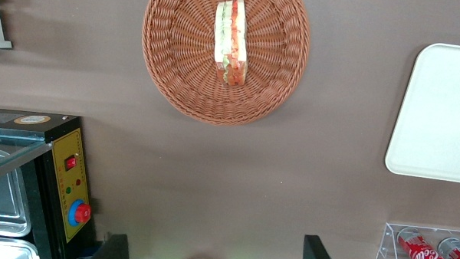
**Question:** How far ahead of the fingertips, along the gripper's axis, is the sandwich? (in centimeters) Just the number.
**Answer:** 34.5

